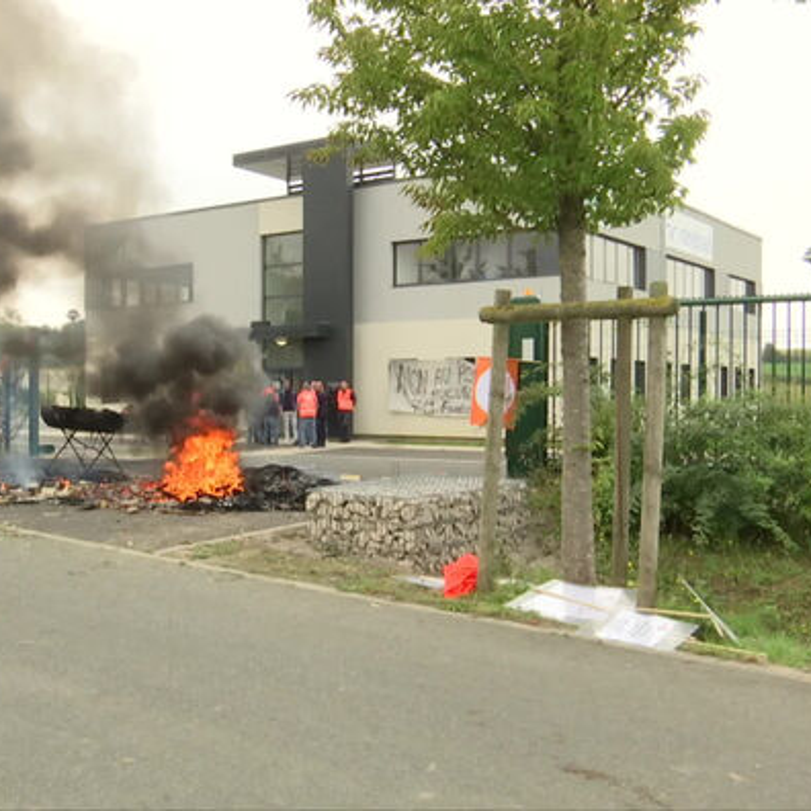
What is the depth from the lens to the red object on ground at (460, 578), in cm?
685.5
